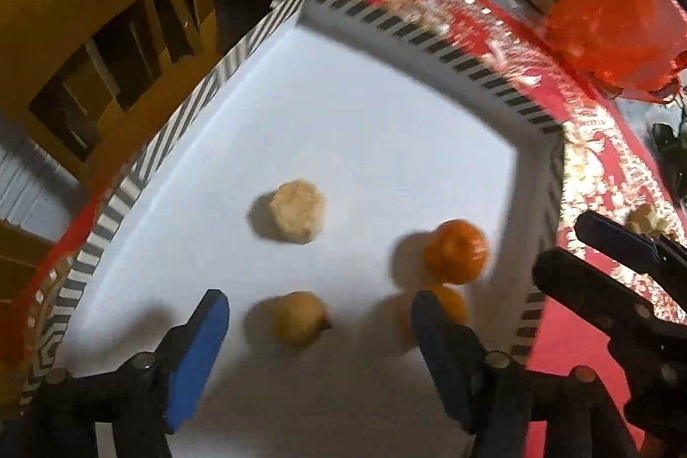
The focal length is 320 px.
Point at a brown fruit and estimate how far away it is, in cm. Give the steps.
Position in the image: (298, 317)
Opposite edges: (270, 330), (327, 308)
Size in the image = √((327 − 270)² + (330 − 308)²) = 61 px
Physical size ≈ 2.8 cm
Distance = focal length × physical size / size in the image = 320 × 2.8 / 61 = 14.7 cm
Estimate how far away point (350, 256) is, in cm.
17.3
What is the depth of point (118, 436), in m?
0.05
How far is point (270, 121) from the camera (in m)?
0.19
